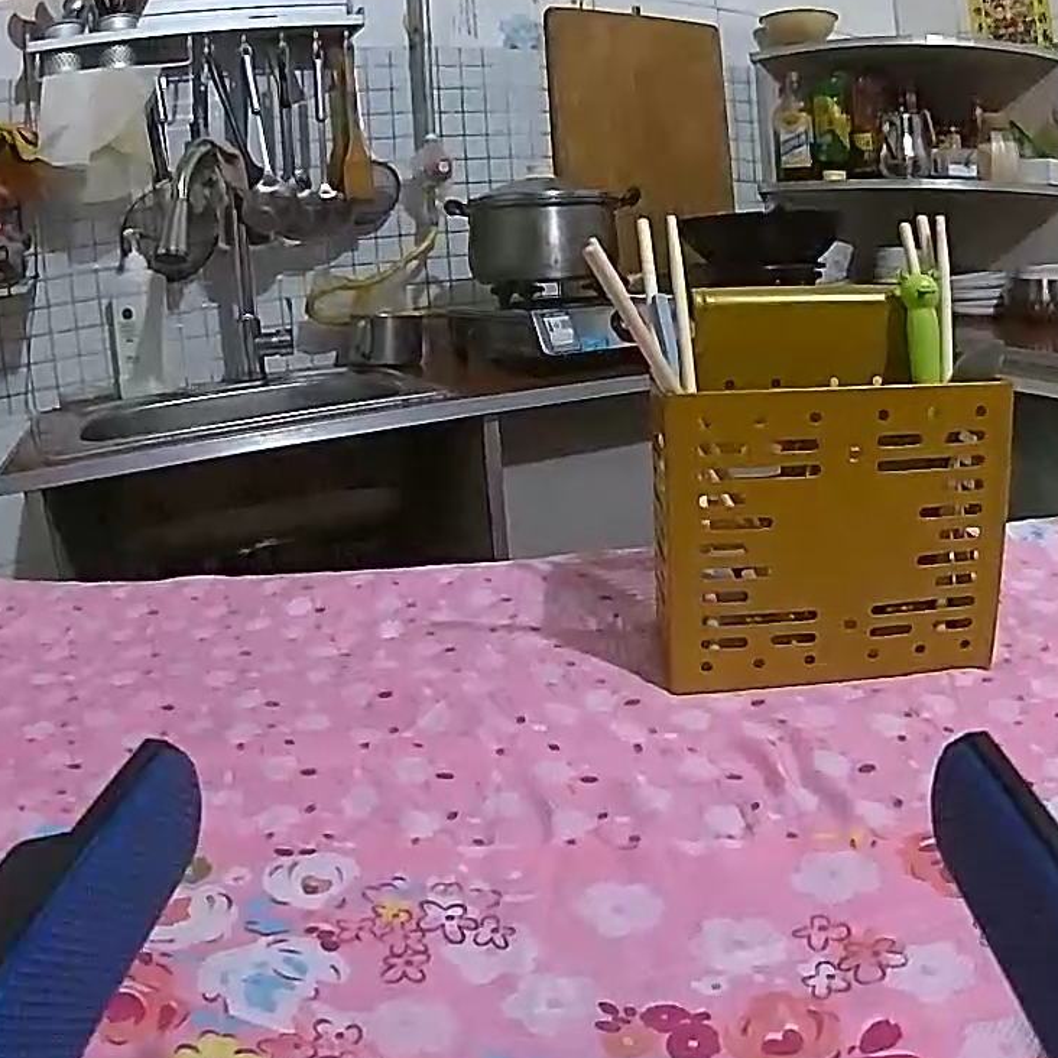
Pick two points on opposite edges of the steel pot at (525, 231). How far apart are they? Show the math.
True size ≈ 15.9 cm
Opposite edges: (541, 180), (548, 281)
Size in the image = √((548 − 541)² + (281 − 180)²) = 101 px
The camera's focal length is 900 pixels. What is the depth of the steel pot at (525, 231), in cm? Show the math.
Depth = focal length × true size ÷ size in the image = 900 × 15.9 ÷ 101 = 141.7 cm
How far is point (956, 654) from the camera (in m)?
0.369
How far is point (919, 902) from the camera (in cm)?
22.8
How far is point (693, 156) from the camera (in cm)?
180.9
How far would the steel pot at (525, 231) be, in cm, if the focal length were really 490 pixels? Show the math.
Depth = focal length × true size ÷ size in the image = 490 × 15.9 ÷ 101 = 77.1 cm
